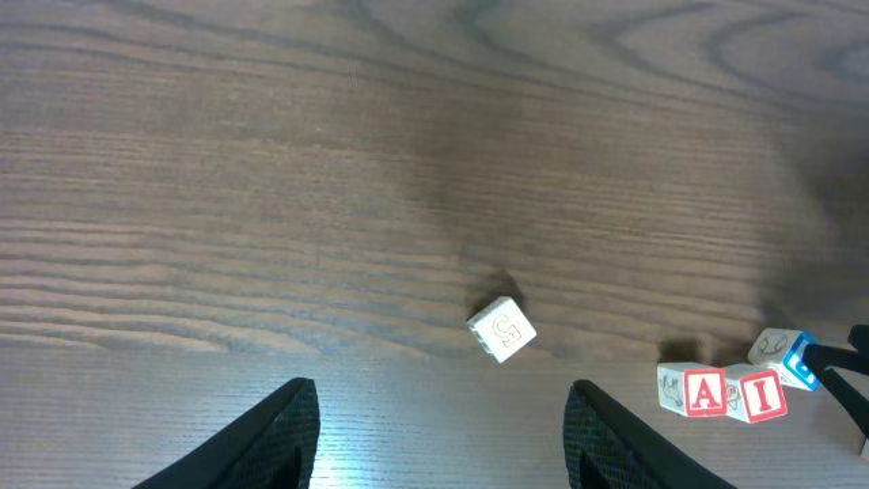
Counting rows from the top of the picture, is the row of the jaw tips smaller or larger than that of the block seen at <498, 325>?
Larger.

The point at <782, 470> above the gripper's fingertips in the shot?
No.

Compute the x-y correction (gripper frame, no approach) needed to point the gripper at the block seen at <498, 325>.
Right by 3.9 centimetres, then down by 9.6 centimetres.

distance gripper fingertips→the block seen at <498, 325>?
Around 18.9 centimetres.

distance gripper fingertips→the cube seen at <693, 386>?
Around 26.4 centimetres.

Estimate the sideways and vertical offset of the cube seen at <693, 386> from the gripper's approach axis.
Right by 16.9 centimetres, then down by 13.9 centimetres.

